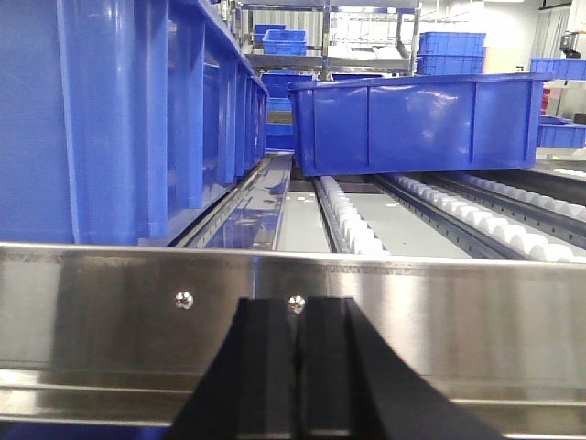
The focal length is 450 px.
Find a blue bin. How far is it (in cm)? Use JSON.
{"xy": [474, 121], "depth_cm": 81.3}
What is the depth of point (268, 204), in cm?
35.8
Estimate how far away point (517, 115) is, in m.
0.812
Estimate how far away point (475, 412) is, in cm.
22.1
